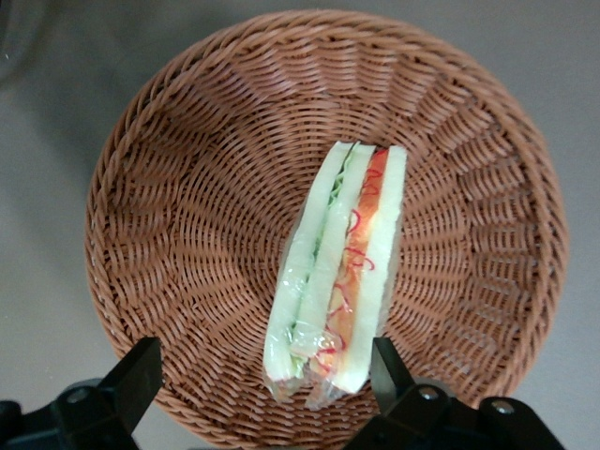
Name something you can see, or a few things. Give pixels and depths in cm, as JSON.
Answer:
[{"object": "basket", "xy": [187, 187], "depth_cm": 26.1}, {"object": "sandwich", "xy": [337, 271], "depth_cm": 17.8}]

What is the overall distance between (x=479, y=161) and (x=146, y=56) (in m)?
0.24

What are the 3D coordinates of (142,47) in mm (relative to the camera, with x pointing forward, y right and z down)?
(255, -114, -129)

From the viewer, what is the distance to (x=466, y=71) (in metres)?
0.20

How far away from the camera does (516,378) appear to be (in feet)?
0.74

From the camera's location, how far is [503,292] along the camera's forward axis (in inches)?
9.26

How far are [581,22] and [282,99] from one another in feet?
0.66

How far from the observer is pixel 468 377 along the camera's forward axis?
0.794ft

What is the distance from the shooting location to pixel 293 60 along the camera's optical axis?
21.4 centimetres

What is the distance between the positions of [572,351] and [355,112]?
245 mm

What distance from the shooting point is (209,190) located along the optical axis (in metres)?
0.26

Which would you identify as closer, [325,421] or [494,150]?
[494,150]

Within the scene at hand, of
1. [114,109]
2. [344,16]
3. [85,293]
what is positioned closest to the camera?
[344,16]

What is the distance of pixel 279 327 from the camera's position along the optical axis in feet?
0.53

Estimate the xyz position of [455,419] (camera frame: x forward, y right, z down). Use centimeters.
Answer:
(10.4, 4.4, 5.4)

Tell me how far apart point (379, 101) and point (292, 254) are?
0.401 feet

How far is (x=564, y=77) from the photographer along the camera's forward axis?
0.24m

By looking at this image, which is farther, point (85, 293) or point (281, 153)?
point (85, 293)
